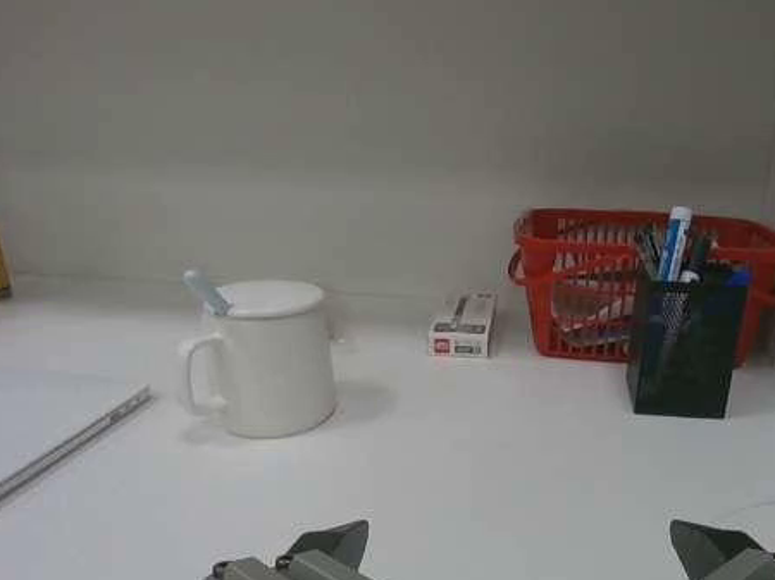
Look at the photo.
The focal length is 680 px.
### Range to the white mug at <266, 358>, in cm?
47.0 centimeters.

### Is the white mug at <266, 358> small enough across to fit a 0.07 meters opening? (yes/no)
No.

